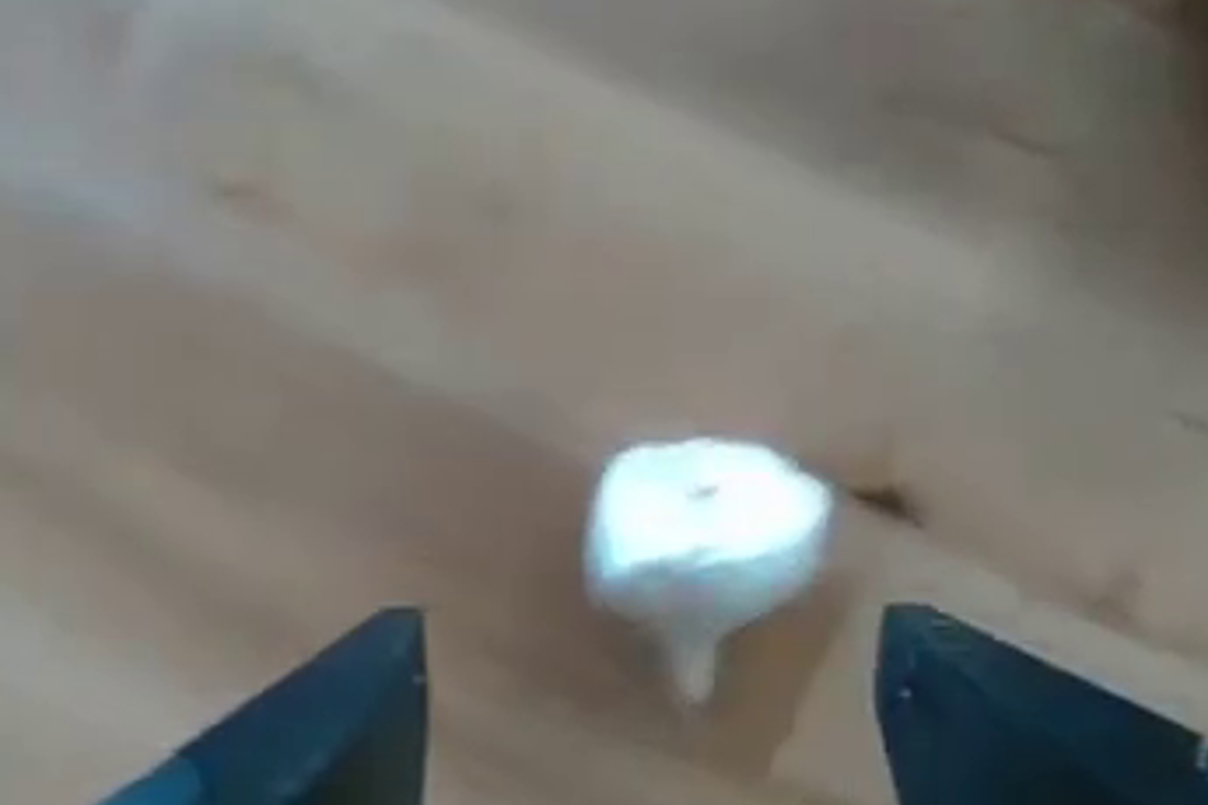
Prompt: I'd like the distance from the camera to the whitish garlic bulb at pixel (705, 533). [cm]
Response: The camera is 16.1cm from the whitish garlic bulb at pixel (705, 533).

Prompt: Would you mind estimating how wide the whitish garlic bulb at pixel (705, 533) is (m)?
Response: Maybe 0.033m.

